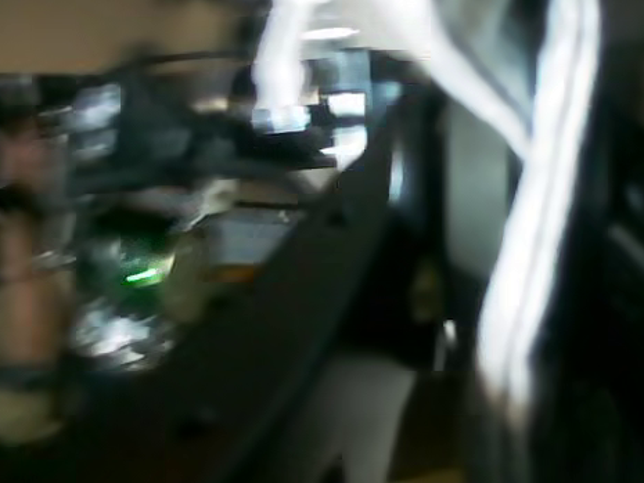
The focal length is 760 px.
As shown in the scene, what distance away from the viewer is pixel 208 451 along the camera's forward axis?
0.062 meters

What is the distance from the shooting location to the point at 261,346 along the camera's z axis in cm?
7.2

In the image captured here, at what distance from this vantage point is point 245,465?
61 millimetres

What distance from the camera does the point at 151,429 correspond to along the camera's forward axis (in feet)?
0.214

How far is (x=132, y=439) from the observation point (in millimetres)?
65
